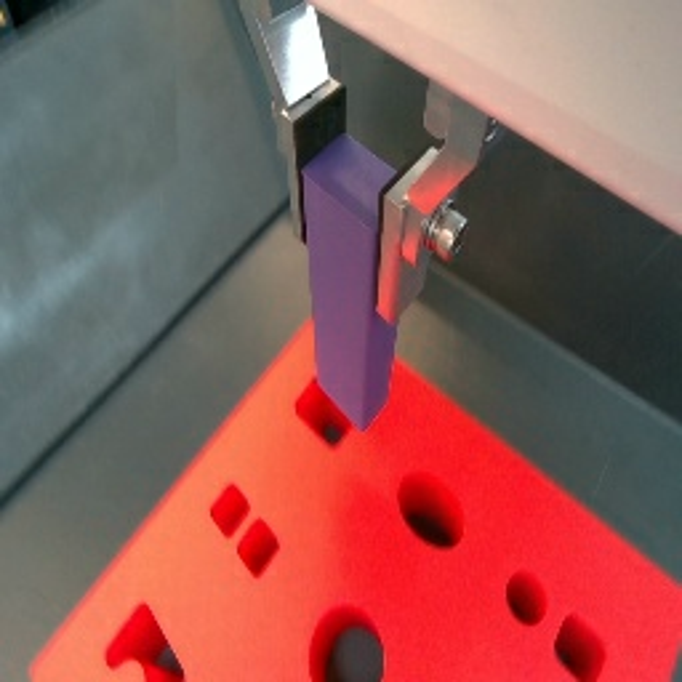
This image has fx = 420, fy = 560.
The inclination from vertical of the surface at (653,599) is 89°.
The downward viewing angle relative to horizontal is 53°.
